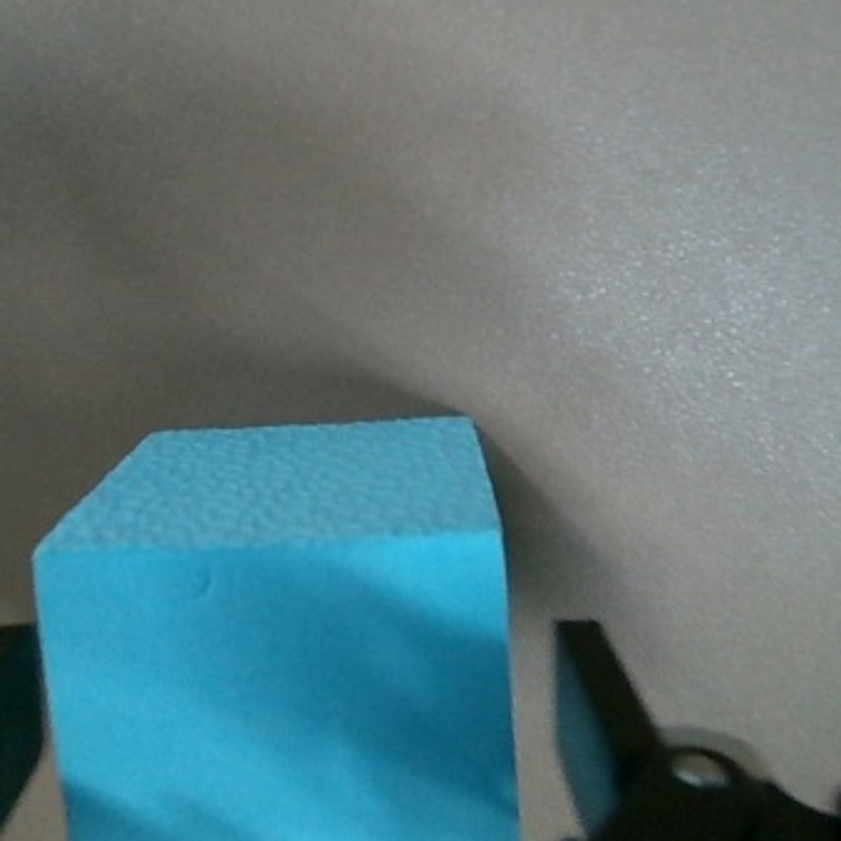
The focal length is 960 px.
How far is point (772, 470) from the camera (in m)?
0.172
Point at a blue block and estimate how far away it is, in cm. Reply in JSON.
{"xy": [271, 601], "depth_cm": 11.4}
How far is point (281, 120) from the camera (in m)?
0.168
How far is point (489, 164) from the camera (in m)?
0.167
